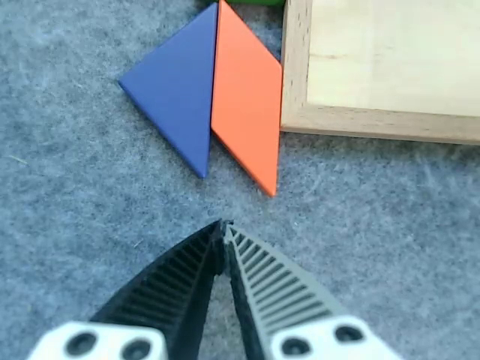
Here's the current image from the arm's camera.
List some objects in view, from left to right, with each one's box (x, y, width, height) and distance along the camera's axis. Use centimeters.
blue triangle block: [119, 3, 99, 175], 12.0 cm
orange parallelogram block: [211, 0, 71, 196], 12.2 cm
wooden tray: [281, 0, 199, 143], 13.3 cm

